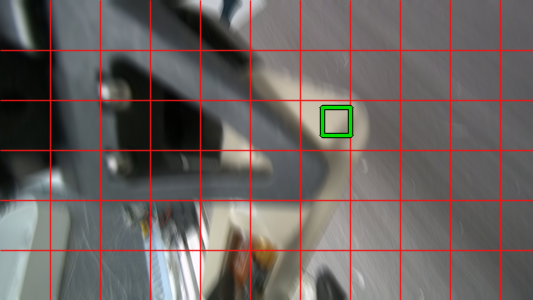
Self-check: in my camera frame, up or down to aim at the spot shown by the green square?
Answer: Up.
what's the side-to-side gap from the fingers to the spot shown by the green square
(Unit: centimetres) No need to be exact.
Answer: Right 2 centimeters.
